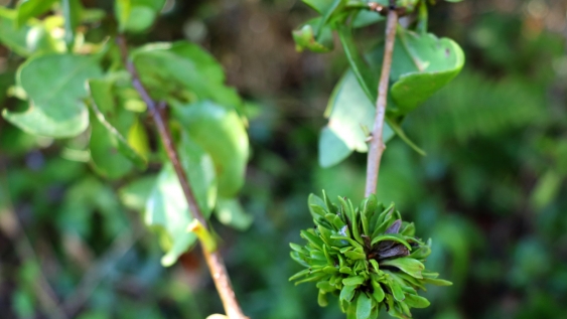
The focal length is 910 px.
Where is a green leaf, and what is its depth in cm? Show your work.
Position in the image: (371, 85)
Opposite edges: (338, 29), (422, 155)
Apparent size = sqrt((422 - 338)^2 + (155 - 29)^2) = 151 px
Physical size ≈ 3.9 cm
Depth = focal length * physical size / apparent size = 910 * 3.9 / 151 = 23.5 cm
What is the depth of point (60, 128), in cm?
26.1
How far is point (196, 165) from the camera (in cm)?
26.7
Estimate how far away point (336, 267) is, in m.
0.201
